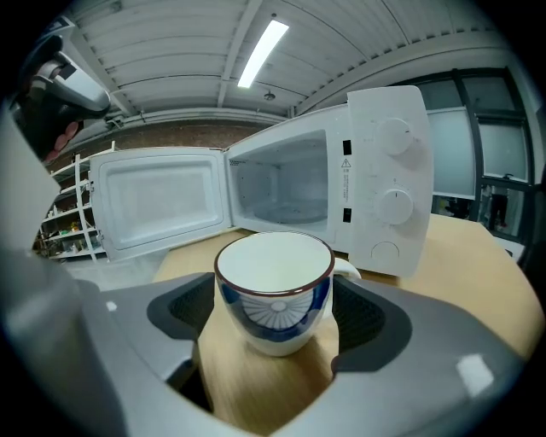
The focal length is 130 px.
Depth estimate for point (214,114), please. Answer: 2167 mm.
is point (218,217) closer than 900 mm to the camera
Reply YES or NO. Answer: YES.
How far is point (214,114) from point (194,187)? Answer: 2953 mm.
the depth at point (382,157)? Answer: 115 mm.
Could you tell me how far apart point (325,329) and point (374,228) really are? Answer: 129 mm.
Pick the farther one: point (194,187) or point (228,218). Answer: Point (228,218).
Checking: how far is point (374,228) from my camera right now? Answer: 139 mm.
